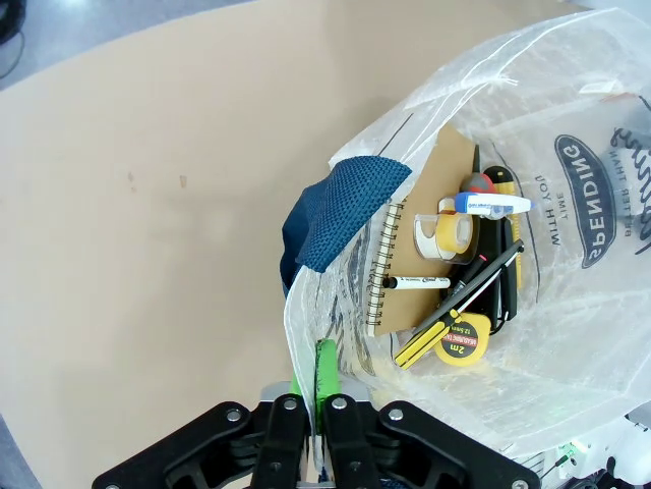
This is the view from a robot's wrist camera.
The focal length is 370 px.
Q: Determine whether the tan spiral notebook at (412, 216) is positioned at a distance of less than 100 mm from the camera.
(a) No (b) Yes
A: a
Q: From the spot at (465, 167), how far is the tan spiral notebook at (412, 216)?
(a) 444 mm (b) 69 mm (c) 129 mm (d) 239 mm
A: b
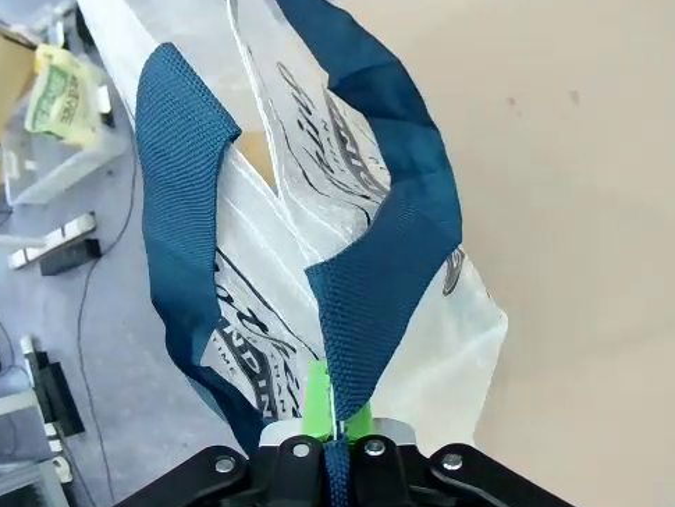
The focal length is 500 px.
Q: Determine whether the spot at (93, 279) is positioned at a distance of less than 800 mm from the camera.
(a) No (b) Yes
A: a
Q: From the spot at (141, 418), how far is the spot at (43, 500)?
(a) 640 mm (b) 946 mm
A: a
